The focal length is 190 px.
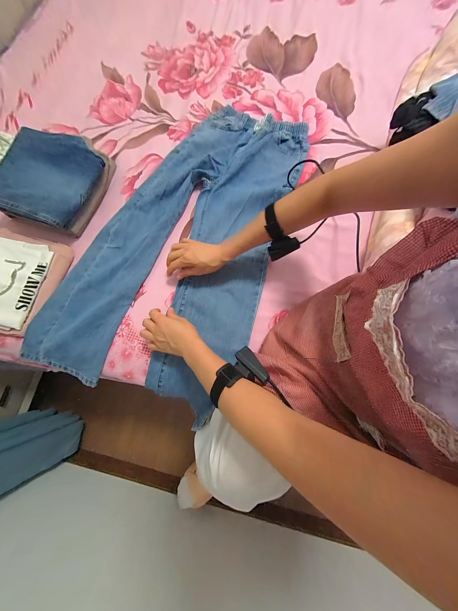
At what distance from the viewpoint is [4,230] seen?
0.545 metres

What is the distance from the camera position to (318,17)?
0.776m

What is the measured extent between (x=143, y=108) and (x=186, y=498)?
136.1cm

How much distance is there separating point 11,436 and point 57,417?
0.171 m

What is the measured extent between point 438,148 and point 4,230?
926mm

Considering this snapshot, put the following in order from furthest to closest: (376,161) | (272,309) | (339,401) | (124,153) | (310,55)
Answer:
1. (310,55)
2. (124,153)
3. (272,309)
4. (339,401)
5. (376,161)

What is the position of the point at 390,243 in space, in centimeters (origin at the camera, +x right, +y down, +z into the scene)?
(36.3, -13.9, 43.2)

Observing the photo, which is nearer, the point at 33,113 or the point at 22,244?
the point at 22,244

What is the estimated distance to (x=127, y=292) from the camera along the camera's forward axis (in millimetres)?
504

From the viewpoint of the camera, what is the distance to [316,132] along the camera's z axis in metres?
0.616

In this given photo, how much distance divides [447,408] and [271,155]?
680mm

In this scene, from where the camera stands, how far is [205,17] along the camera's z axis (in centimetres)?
88.3

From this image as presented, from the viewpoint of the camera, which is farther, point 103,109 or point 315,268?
point 103,109

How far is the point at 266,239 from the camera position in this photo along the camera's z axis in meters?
0.412

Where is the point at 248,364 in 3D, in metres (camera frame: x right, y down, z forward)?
(0.035, 0.103, 0.337)

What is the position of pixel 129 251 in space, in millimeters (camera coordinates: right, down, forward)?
(-276, -149, 533)

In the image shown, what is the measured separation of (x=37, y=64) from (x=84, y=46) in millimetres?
193

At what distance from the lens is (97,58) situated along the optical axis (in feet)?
2.323

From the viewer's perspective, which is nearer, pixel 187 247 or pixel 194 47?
pixel 187 247

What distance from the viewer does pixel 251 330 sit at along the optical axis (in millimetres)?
476

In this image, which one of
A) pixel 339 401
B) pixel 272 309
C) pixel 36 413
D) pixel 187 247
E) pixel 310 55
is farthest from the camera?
pixel 36 413

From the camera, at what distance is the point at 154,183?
1.912 ft

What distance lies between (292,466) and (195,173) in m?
0.674
